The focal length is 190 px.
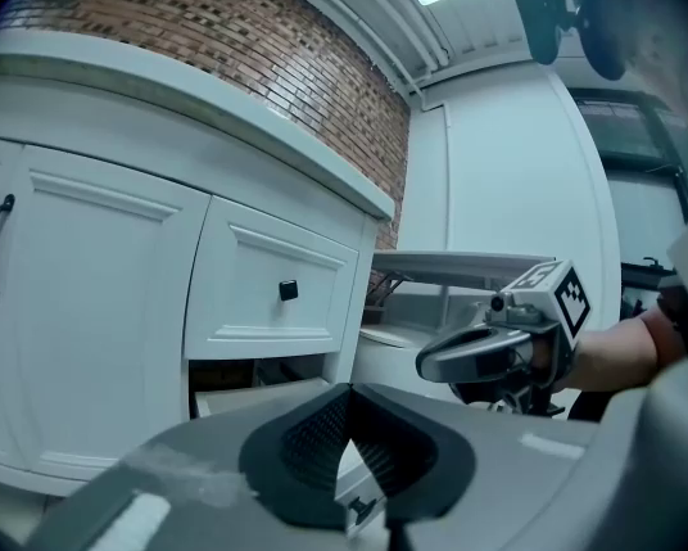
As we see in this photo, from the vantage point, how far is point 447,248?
110.6 cm

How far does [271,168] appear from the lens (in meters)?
0.270

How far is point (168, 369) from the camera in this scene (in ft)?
0.605

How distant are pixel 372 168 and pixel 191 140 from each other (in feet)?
3.688

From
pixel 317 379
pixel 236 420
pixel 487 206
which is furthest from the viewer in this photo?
pixel 487 206

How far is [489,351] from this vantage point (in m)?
0.135

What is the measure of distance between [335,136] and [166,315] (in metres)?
1.080

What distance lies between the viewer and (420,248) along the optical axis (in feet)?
4.035

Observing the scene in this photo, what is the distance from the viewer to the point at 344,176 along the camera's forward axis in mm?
326

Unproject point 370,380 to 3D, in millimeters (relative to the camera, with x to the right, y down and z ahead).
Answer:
(102, 403, 681)

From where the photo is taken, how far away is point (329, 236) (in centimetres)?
35.8

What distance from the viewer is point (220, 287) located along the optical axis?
233 millimetres

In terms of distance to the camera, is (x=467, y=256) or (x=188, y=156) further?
(x=467, y=256)

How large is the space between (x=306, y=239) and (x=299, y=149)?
0.466 ft

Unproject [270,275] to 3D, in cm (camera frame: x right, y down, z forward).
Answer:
(-11.2, 0.0, 28.4)

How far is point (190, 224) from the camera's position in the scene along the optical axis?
201 mm

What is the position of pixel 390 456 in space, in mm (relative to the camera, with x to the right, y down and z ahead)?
(21, 78, 64)

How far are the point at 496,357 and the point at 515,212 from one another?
48.06 inches

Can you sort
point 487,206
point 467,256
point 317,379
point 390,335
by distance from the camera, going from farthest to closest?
point 487,206 > point 390,335 > point 467,256 > point 317,379

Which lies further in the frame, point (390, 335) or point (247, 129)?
point (390, 335)

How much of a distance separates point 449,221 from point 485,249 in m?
0.282

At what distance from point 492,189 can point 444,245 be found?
476mm
